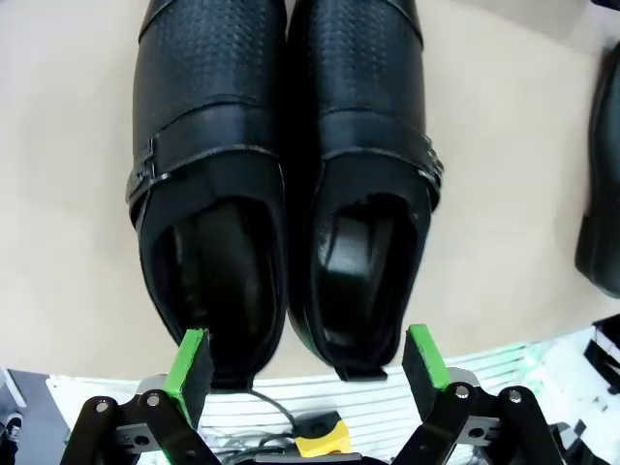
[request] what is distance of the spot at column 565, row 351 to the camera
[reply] 55.0 cm.
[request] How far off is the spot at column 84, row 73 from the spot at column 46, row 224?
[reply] 11.1 cm.
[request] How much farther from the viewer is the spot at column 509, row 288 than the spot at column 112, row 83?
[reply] 12.2 cm.
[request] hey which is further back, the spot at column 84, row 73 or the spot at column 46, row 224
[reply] The spot at column 46, row 224.
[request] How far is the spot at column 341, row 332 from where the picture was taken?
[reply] 18.5 cm.
